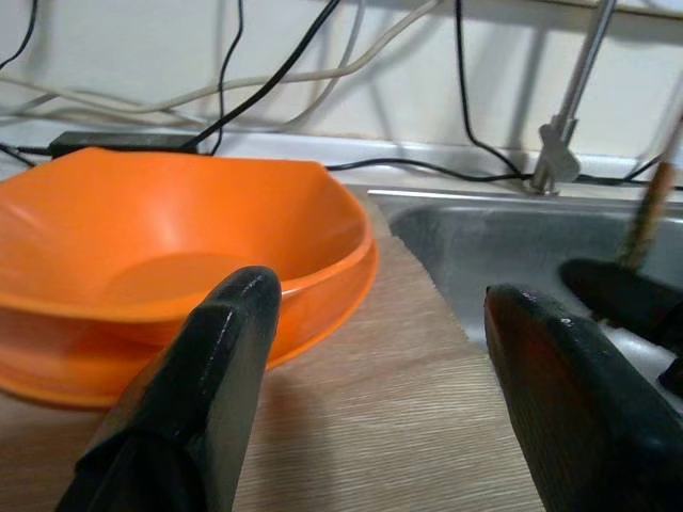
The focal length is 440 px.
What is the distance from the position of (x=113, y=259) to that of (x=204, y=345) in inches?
8.18

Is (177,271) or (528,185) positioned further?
(528,185)

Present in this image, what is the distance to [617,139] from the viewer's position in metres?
0.568

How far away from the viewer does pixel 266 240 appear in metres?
0.276

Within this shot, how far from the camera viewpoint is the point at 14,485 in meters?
0.139

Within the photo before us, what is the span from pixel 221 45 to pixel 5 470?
1.337ft

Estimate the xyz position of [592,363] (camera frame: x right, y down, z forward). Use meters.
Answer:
(0.037, 0.016, 0.065)

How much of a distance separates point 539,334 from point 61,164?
273mm

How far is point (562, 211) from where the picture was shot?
1.611 ft

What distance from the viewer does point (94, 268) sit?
0.758 ft

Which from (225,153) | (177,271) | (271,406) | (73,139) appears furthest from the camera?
(225,153)

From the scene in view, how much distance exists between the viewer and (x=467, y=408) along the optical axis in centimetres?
18.6

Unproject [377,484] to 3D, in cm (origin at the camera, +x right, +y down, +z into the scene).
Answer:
(1.0, 7.9, 15.1)

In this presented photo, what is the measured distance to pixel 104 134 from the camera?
1.411ft

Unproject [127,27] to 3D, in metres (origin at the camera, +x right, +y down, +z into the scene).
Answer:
(-0.214, -0.227, 0.417)

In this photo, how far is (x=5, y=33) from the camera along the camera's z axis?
40.6 centimetres

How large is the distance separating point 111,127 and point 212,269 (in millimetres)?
285

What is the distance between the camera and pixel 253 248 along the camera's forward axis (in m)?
0.277

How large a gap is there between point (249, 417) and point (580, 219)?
509mm

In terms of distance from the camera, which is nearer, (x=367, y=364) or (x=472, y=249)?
(x=367, y=364)

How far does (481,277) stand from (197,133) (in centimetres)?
35.5

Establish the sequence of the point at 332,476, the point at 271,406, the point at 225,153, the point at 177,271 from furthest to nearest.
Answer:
1. the point at 225,153
2. the point at 177,271
3. the point at 271,406
4. the point at 332,476

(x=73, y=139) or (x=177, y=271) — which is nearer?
(x=177, y=271)
